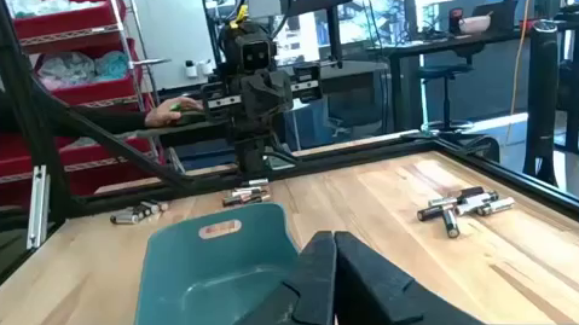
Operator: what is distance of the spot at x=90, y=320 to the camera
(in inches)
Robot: 16.2
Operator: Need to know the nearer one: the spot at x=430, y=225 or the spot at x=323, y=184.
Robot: spot at x=430, y=225
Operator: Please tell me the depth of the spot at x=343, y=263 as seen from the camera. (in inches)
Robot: 3.3
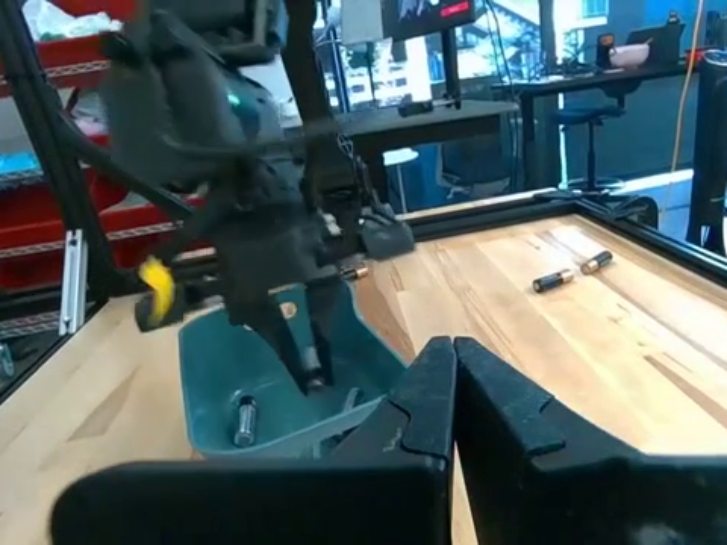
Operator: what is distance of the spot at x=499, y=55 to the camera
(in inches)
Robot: 129.9
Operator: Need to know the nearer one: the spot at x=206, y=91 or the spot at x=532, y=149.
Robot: spot at x=206, y=91
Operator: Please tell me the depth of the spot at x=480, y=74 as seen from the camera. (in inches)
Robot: 130.3
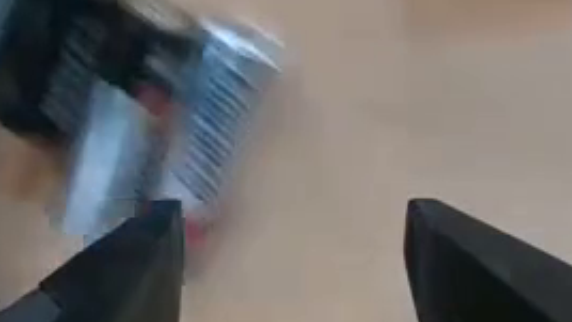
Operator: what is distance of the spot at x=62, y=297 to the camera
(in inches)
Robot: 2.8
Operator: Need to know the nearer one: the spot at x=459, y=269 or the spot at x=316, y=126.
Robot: spot at x=459, y=269
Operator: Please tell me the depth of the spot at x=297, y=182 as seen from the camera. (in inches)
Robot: 5.4
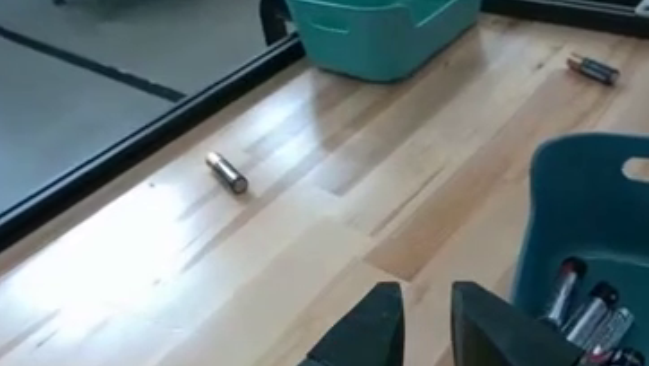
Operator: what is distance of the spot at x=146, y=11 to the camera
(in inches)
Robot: 134.3
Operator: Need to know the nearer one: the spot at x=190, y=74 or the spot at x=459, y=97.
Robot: spot at x=459, y=97
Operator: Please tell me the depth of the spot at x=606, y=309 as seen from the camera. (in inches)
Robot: 11.4
